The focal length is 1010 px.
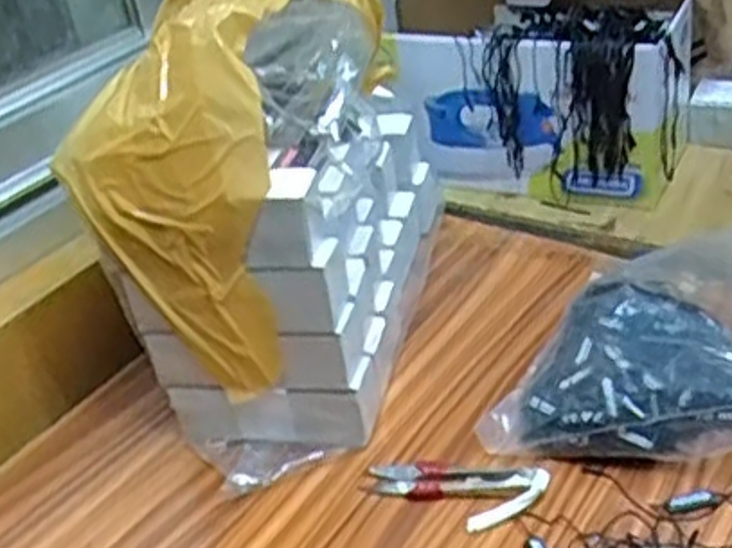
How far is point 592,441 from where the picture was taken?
1.885 ft

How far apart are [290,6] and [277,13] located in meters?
0.058

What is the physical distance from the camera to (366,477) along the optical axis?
0.608 m

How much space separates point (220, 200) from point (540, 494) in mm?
241

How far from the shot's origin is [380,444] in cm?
63.1

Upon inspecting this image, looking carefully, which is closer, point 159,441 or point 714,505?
point 714,505

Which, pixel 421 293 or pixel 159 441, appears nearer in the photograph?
pixel 159 441

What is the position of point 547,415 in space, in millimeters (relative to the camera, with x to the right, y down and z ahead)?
(106, 83, 586)

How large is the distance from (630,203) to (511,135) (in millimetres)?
109

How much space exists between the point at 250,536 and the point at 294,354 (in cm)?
10.5

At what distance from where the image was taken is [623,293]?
2.031ft

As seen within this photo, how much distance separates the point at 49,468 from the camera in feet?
2.176

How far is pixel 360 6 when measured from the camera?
0.636m

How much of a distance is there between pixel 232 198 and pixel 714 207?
1.385 feet

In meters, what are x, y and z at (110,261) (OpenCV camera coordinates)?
(-0.143, -0.007, 0.583)

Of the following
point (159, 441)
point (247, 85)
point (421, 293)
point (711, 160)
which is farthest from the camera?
point (711, 160)

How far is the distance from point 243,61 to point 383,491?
0.848 feet

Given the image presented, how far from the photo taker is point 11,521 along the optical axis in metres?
0.626

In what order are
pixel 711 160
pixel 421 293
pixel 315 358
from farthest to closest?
pixel 711 160, pixel 421 293, pixel 315 358

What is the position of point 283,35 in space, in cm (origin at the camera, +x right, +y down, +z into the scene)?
(-4.5, -13.1, 55.7)

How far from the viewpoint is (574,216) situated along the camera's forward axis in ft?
2.635

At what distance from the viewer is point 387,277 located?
70.0cm
